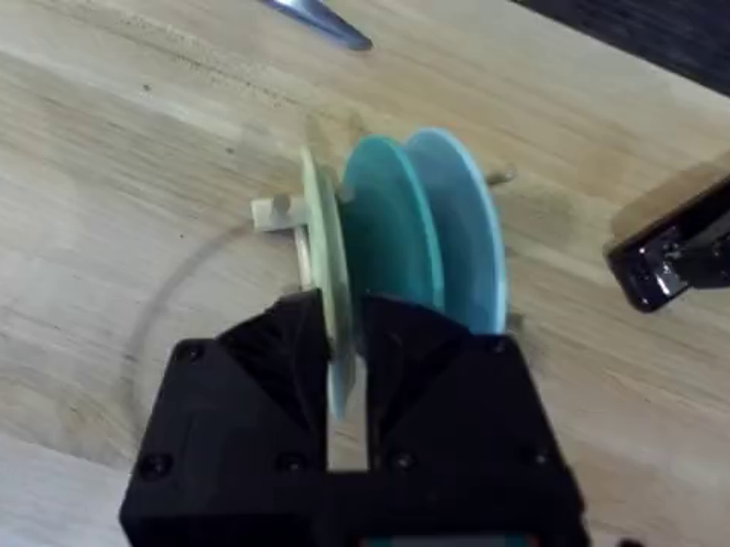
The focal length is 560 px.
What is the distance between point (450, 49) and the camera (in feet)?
1.029

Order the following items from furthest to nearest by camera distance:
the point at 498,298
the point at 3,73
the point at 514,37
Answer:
the point at 514,37 → the point at 3,73 → the point at 498,298

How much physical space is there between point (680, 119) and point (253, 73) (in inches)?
9.91

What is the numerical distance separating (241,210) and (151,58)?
3.63 inches

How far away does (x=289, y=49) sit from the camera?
11.74 inches

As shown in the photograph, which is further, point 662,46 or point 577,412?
point 662,46

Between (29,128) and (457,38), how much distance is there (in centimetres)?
23.4

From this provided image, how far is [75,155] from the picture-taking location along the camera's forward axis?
0.921 feet

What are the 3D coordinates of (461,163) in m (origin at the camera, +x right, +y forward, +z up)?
(0.037, 0.214, 0.042)

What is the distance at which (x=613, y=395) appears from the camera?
33.3 cm

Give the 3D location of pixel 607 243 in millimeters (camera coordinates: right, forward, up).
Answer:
(141, 331, 17)

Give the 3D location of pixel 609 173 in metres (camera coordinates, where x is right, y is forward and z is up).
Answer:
(0.142, 0.331, 0.058)

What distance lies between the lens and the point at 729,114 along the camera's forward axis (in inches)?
13.50

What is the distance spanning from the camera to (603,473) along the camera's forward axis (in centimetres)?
33.2

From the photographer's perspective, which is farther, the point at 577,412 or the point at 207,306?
the point at 577,412

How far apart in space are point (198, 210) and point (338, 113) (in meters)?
0.092

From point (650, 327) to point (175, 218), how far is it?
0.915ft

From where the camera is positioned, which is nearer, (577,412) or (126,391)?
(126,391)

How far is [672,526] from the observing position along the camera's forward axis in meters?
0.340

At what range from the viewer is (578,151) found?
0.327 metres

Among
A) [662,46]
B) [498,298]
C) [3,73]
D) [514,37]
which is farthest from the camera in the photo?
[662,46]

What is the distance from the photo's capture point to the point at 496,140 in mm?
319

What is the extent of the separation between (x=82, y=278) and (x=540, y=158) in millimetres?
259
